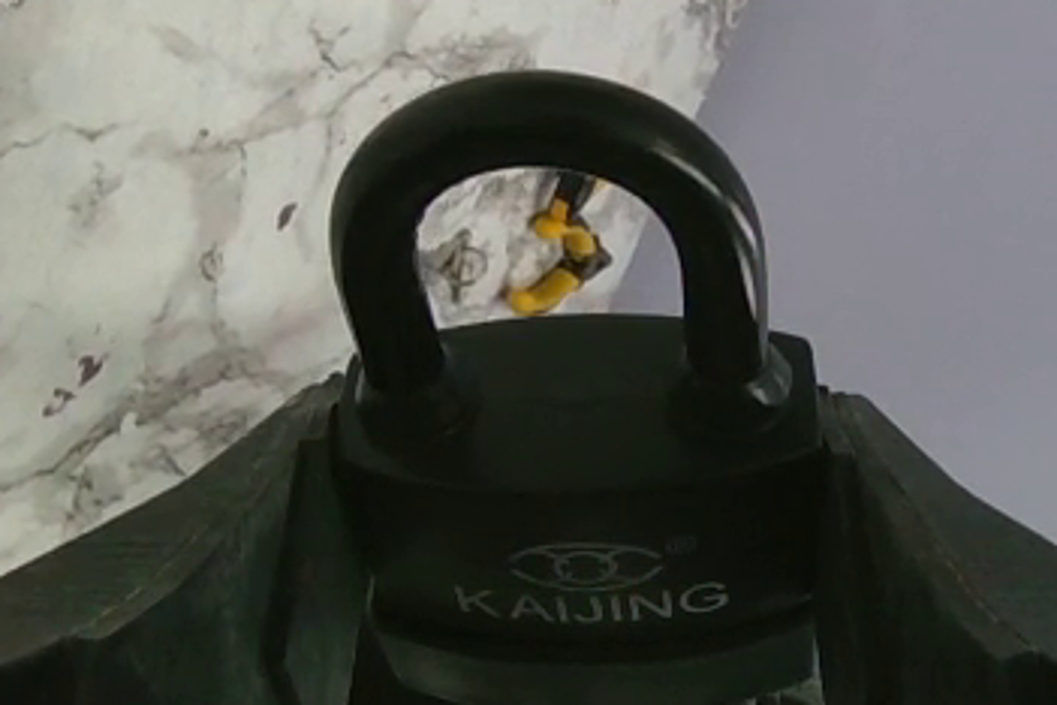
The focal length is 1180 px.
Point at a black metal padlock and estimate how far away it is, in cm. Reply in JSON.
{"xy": [582, 498], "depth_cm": 12.2}
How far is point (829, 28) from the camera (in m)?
0.801
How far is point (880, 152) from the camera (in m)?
0.794
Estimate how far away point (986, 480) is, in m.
0.779
